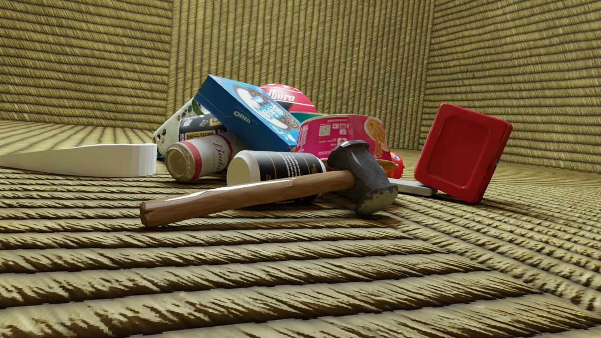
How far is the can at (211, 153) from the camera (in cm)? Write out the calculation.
Edges: (166, 167), (242, 142)
Actual size ~ 14.2 cm
Apparent size = sqrt((242 - 166)**2 + (167 - 142)**2) = 80 px
Focal length ~ 430 px
Depth = focal length * actual size / apparent size = 430 * 14.2 / 80 = 76.3 cm
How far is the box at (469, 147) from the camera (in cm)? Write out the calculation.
Edges: (477, 112), (443, 192)
Actual size ~ 15.9 cm
Apparent size = sqrt((477 - 443)**2 + (192 - 112)**2) = 87 px
Depth = focal length * actual size / apparent size = 430 * 15.9 / 87 = 78.6 cm
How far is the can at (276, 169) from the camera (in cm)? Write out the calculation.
Edges: (226, 172), (318, 195)
Actual size ~ 12.9 cm
Apparent size = sqrt((318 - 226)**2 + (195 - 172)**2) = 95 px
Depth = focal length * actual size / apparent size = 430 * 12.9 / 95 = 58.4 cm
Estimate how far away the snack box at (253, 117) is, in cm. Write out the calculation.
Edges: (206, 77), (292, 150)
Actual size ~ 22.1 cm
Apparent size = sqrt((292 - 206)**2 + (150 - 77)**2) = 113 px
Depth = focal length * actual size / apparent size = 430 * 22.1 / 113 = 84.1 cm
